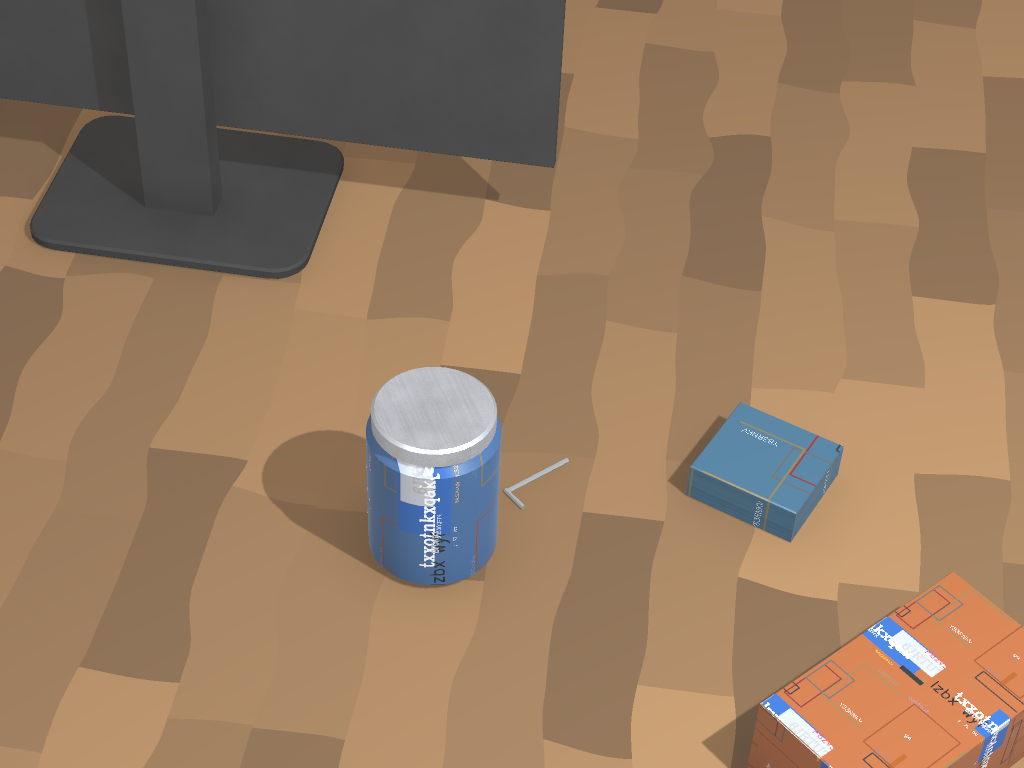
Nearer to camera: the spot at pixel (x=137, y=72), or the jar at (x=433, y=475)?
The jar at (x=433, y=475)

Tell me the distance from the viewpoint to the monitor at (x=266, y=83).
5 ft

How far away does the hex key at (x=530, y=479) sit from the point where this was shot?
4 ft

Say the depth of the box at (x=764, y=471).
4 ft

